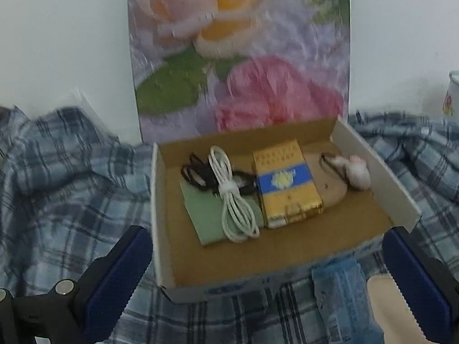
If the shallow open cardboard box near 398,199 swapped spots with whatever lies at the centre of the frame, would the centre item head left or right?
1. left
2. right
2. right
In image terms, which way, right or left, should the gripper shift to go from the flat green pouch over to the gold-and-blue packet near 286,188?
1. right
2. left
1. right
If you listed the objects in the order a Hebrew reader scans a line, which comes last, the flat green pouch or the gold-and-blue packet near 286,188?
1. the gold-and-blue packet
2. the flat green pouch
2. the flat green pouch
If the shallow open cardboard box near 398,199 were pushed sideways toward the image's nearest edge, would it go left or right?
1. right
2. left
1. right
